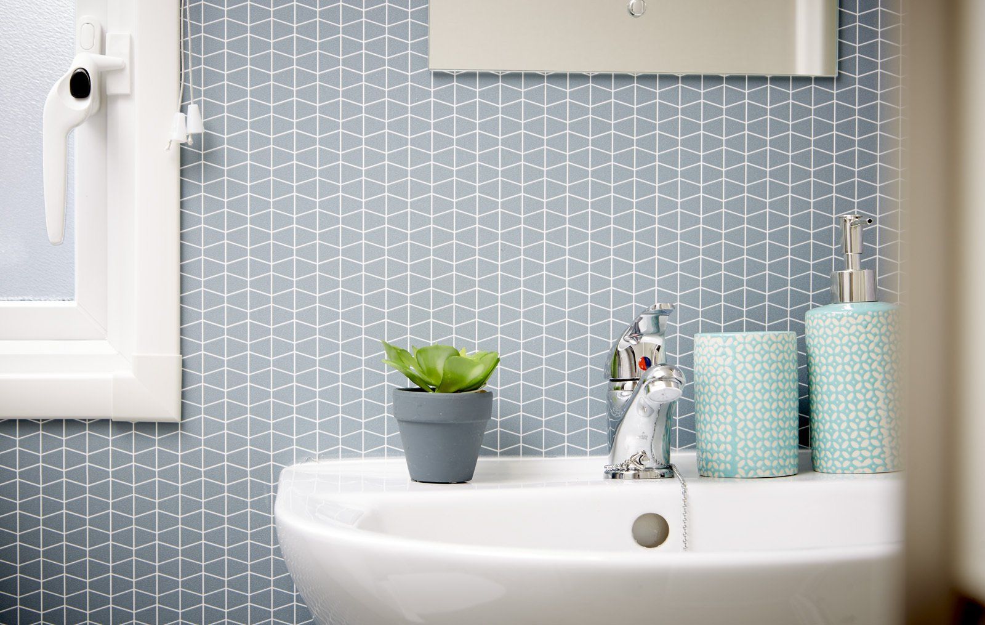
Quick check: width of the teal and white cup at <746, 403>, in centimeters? Roughly 7.4 centimeters
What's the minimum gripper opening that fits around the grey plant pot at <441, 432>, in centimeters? Roughly 6.5 centimeters
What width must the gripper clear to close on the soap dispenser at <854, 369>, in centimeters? Roughly 6.7 centimeters
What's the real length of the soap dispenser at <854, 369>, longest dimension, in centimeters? Roughly 18.8 centimeters
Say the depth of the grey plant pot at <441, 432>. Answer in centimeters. Roughly 66.5 centimeters
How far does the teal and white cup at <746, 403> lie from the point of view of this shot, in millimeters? Roughly 678 millimeters
